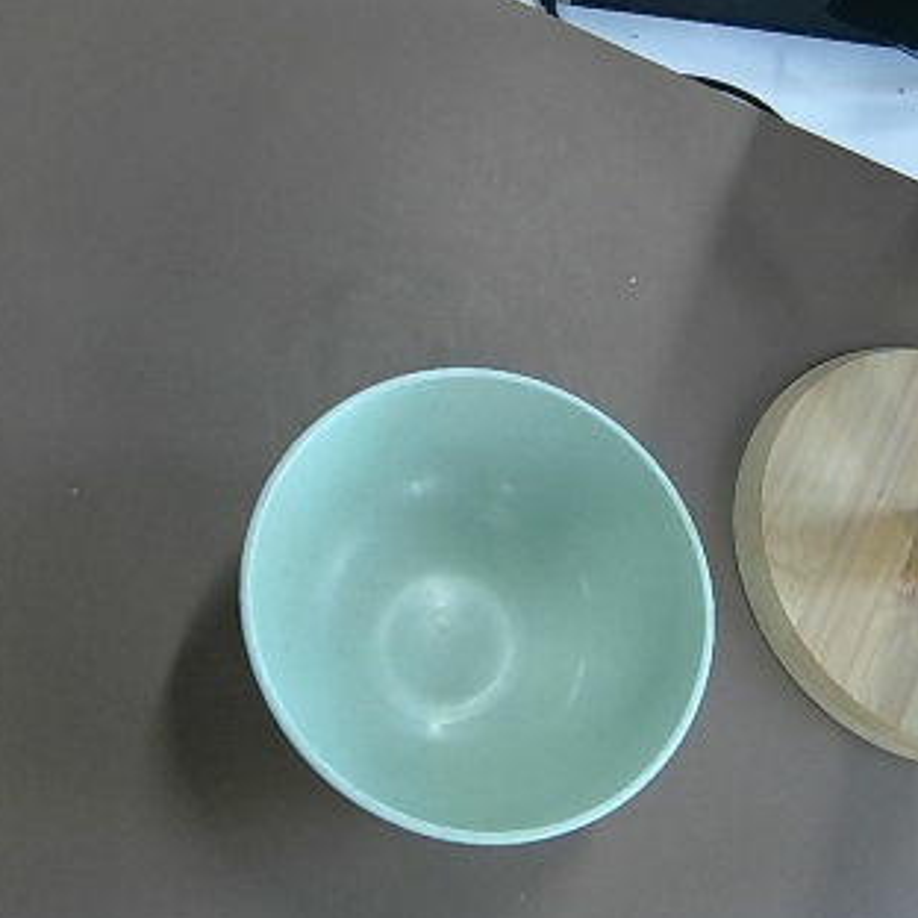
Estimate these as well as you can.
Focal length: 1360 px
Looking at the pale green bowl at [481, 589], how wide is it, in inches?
Around 5.2 inches, I'd say.
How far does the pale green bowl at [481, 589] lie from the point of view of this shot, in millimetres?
Its depth is about 421 millimetres.
